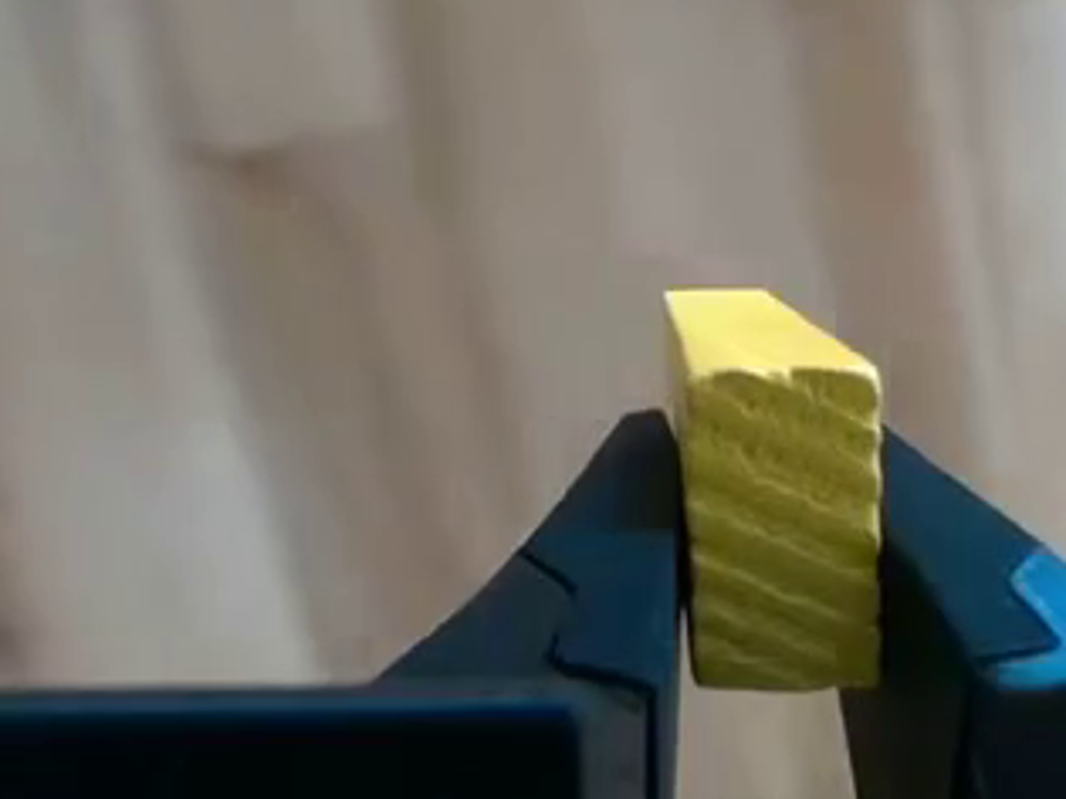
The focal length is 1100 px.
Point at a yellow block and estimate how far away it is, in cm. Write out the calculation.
Position in the image: (773, 485)
Edge pixels: (685, 493), (881, 482)
Apparent size = sqrt((881 - 685)^2 + (493 - 482)^2) = 196 px
Actual size ≈ 1.4 cm
Distance = focal length * actual size / apparent size = 1100 * 1.4 / 196 = 7.9 cm
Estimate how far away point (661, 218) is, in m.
0.25
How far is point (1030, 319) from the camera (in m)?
0.29
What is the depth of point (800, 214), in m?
0.26
